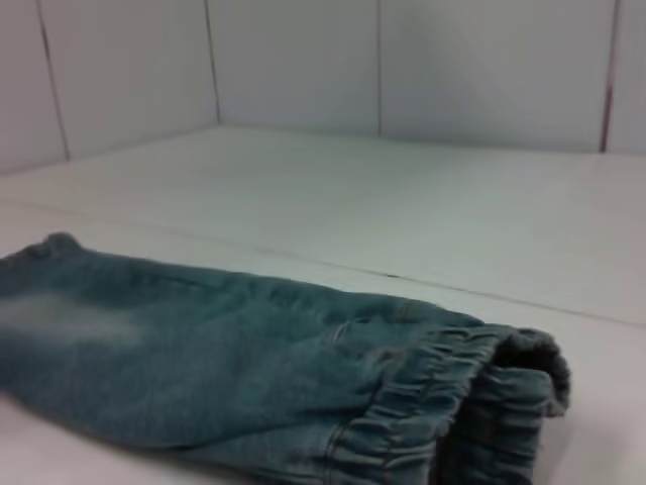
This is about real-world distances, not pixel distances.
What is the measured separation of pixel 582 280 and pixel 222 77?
0.94 m

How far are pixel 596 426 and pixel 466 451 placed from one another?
0.10 m

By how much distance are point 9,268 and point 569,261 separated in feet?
1.74

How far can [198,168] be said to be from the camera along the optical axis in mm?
969

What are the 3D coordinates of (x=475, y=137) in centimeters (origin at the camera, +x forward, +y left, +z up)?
(103.3, -24.6, 18.0)

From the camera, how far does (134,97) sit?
3.679 ft

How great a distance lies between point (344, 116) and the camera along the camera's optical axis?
1155mm

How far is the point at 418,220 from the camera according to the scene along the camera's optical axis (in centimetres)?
69.5

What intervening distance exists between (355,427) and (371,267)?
0.31 m

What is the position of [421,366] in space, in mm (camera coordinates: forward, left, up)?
(291, -44, -58)

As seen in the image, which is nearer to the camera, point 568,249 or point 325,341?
point 325,341

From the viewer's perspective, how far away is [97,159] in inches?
41.38

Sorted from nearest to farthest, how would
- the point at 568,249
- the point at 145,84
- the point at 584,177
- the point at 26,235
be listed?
the point at 568,249 < the point at 26,235 < the point at 584,177 < the point at 145,84

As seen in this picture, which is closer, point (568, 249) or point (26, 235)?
point (568, 249)

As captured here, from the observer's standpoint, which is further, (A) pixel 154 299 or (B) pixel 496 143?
(B) pixel 496 143

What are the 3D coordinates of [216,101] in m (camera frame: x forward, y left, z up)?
(1.287, 0.237, 0.301)

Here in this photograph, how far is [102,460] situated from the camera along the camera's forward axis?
32.7 centimetres

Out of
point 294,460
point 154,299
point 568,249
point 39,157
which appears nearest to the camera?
point 294,460

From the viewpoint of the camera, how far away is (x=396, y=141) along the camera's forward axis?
1.10 meters

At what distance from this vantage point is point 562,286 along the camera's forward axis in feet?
1.71

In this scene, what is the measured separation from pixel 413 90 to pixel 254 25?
13.86 inches

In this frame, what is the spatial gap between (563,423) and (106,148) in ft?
3.13

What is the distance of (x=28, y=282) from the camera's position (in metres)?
0.56
